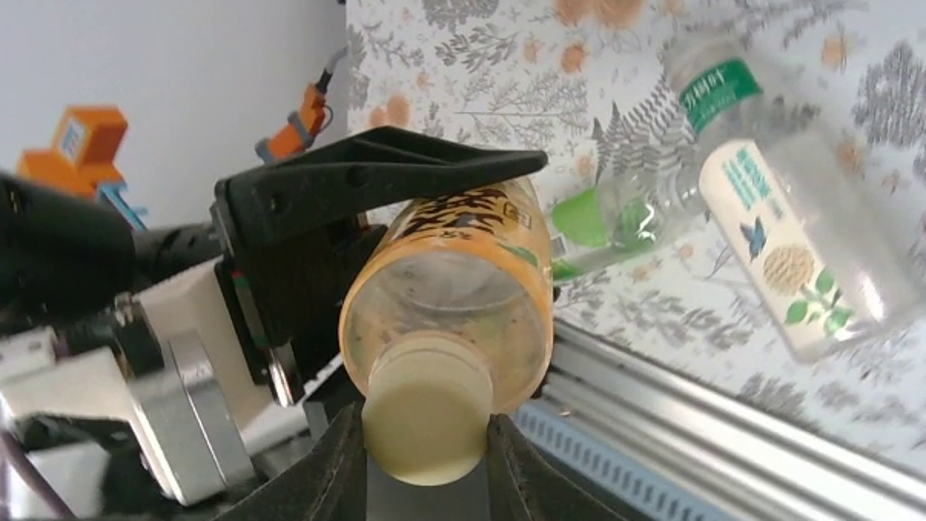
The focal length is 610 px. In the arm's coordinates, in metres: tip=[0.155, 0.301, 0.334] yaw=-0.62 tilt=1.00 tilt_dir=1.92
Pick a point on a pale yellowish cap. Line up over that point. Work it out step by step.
Pale yellowish cap: at (424, 415)
Where the gripper would land: (430, 421)
Offset right in the picture ≈ 0.008 m
Offset up in the picture ≈ 0.007 m
Picture right, in the arm's axes = (cos(yaw), sin(yaw)) = (cos(-0.62), sin(-0.62)) = (0.814, -0.581)
Picture up, in the arm's axes = (-sin(yaw), cos(yaw)) = (0.581, 0.814)
Move = offset right × picture right + offset up × picture up = 0.008 × (0.814, -0.581) + 0.007 × (0.581, 0.814) = (0.011, 0.001) m
Target = tip + move = (0.155, 0.301) + (0.011, 0.001) = (0.166, 0.302) m
Length of the move = √(0.011² + 0.001²) = 0.011 m
Lined up before moving (within 0.02 m)? 0.011 < 0.02, so yes
